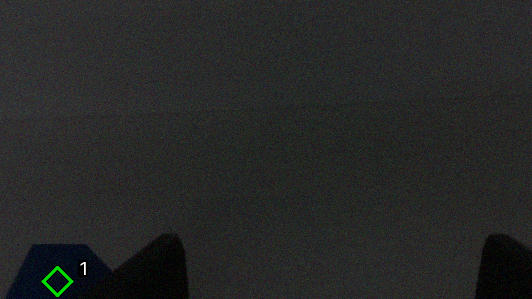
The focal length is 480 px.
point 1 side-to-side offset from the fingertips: 8 inches to the left
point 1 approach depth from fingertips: 8 inches
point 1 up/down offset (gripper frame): 6 inches down
